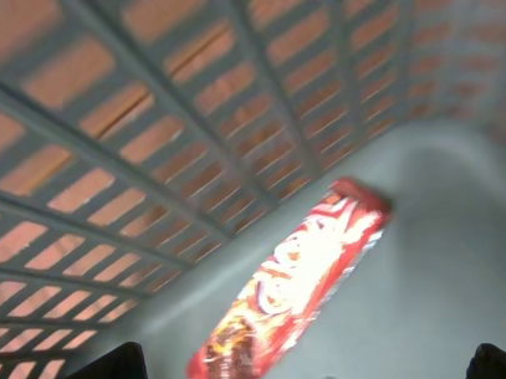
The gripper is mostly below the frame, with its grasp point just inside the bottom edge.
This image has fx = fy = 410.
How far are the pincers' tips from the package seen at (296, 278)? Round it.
16 centimeters
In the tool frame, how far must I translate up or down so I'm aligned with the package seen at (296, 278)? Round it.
down by 7 centimeters
